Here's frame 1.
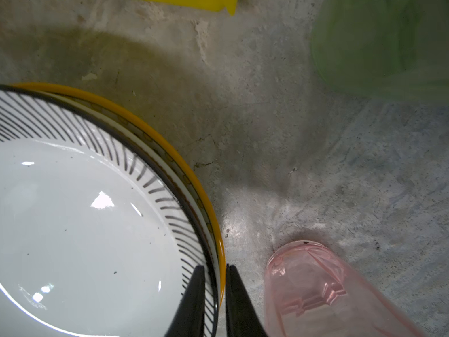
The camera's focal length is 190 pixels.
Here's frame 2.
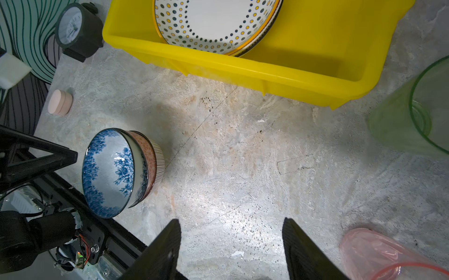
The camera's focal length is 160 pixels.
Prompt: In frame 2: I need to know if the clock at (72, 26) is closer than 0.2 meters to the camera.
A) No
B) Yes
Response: A) No

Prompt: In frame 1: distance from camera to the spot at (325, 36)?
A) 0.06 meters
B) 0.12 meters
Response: B) 0.12 meters

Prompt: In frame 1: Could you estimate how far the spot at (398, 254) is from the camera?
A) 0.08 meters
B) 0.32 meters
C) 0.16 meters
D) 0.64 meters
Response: C) 0.16 meters

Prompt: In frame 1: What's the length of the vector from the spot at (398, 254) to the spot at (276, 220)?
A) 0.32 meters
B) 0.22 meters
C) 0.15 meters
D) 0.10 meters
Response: D) 0.10 meters

